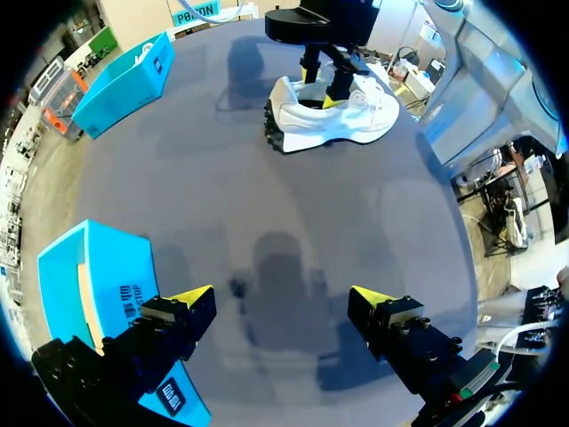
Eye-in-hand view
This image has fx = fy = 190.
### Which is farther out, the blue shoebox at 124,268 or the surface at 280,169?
the surface at 280,169

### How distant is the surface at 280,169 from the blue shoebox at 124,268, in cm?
29 cm

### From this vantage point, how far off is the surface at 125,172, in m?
0.30 m

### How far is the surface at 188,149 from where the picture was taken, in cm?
31 cm

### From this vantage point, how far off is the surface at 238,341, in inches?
9 in

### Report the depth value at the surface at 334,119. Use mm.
247 mm

